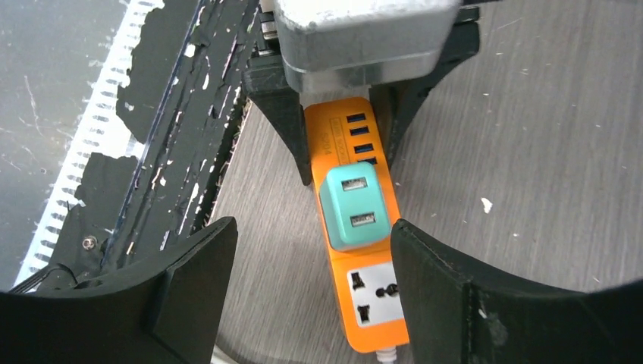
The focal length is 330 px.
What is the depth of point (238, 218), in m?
0.247
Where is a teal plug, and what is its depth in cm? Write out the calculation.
Pixel: (351, 197)
Edges: (343, 165), (363, 246)
Size in pixels = √((363 - 343)² + (246 - 165)²) = 83 px
Physical size ≈ 4.1 cm
Distance from the camera = focal length × physical size / size in pixels = 330 × 4.1 / 83 = 16.3 cm
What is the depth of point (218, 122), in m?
0.262
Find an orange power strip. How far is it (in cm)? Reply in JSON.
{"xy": [334, 136], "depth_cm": 21.3}
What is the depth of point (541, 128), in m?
0.234
